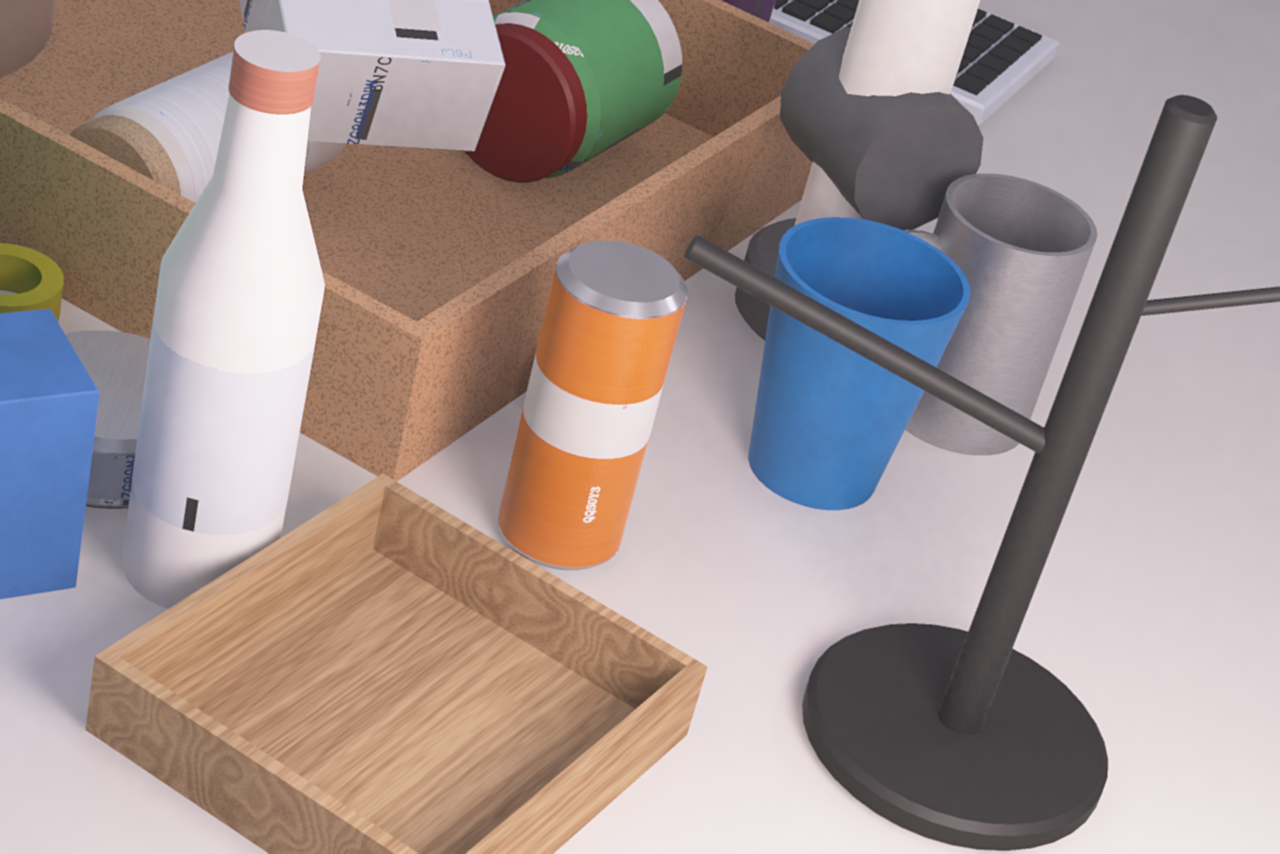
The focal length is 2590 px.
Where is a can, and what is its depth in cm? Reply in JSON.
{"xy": [590, 403], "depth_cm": 102.4}
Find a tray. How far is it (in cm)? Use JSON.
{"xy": [394, 691], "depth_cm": 98.6}
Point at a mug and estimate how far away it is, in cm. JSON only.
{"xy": [1004, 299], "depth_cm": 116.8}
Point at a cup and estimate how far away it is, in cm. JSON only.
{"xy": [828, 388], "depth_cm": 110.9}
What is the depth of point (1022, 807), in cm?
99.3
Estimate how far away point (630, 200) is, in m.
1.19
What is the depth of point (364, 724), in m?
0.97
